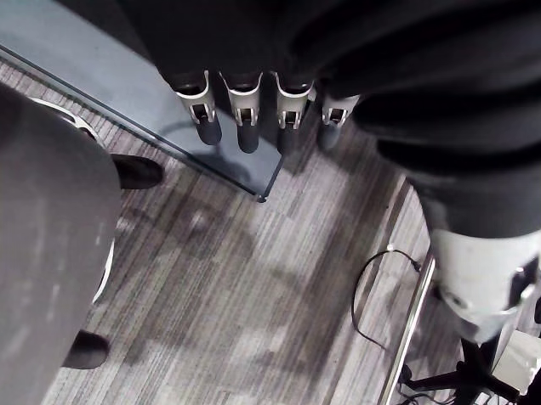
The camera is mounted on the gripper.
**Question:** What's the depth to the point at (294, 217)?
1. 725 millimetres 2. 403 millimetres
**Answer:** 1

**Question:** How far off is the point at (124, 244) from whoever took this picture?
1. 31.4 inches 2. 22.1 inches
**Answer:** 2

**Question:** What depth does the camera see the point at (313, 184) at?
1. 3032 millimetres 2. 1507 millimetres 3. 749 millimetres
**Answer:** 3

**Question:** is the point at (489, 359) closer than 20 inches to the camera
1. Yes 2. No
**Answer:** 2

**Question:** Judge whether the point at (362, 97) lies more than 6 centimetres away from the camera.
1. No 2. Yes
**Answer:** 2

